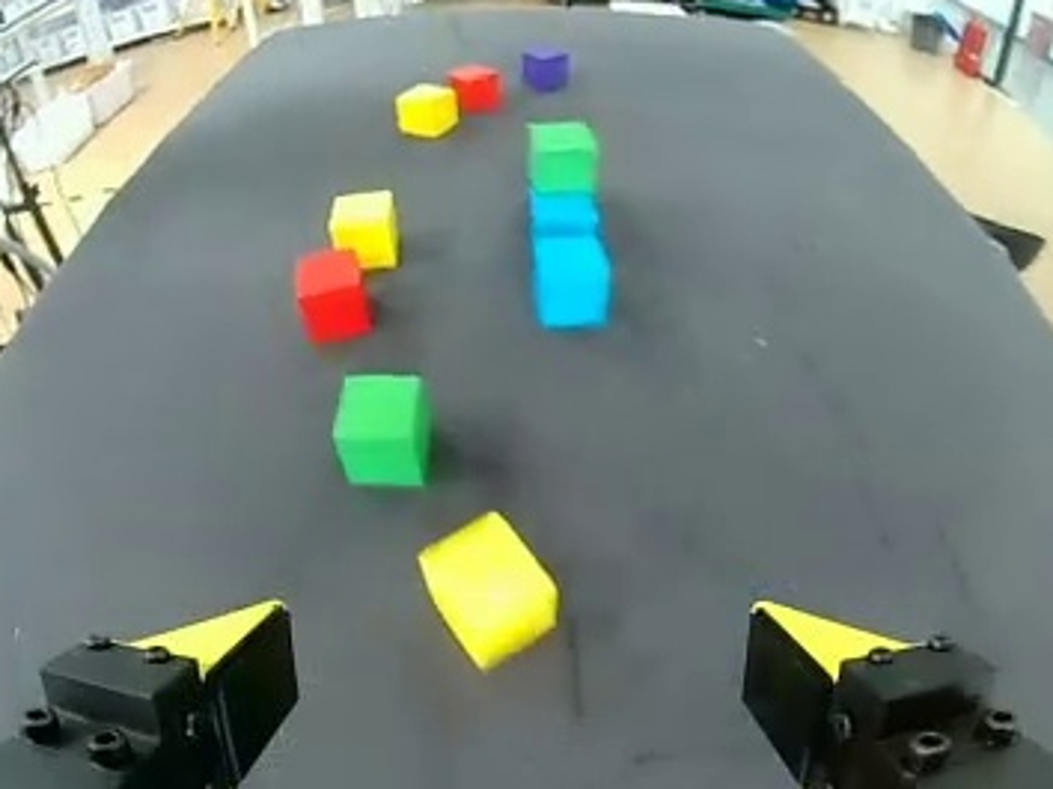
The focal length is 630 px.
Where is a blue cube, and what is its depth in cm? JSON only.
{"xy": [572, 263], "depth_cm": 28.3}
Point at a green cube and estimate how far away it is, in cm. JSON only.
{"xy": [382, 430], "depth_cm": 21.7}
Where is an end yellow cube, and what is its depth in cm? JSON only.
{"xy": [426, 108], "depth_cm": 42.0}
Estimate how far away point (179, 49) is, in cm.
333.4
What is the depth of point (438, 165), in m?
0.406
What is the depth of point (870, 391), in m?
0.271
